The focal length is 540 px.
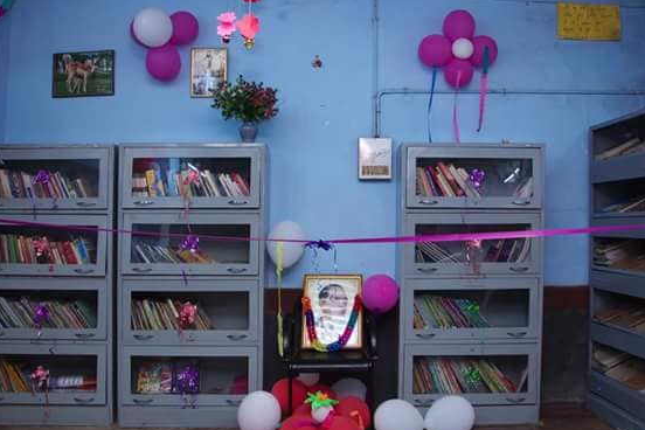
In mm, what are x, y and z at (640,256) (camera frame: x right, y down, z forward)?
(2050, 266, 3516)

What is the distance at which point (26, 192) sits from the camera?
11.5 feet

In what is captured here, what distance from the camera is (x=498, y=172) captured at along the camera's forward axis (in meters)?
3.60

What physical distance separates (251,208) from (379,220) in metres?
0.92

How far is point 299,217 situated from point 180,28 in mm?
1512

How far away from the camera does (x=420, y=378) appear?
353 centimetres

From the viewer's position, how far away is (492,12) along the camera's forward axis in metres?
3.85

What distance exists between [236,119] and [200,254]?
3.12 ft

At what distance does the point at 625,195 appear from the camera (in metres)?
3.84

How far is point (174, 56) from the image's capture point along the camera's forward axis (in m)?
3.66

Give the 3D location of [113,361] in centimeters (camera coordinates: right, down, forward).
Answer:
(-133, 93, 348)

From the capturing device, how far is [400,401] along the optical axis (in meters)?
3.29

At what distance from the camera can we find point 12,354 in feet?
11.4

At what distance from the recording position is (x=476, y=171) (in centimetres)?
358

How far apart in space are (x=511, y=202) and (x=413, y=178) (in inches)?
25.3

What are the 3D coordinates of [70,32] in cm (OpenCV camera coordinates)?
(-176, -128, 377)

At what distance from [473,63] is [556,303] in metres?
1.77

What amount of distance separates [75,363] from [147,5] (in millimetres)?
2470
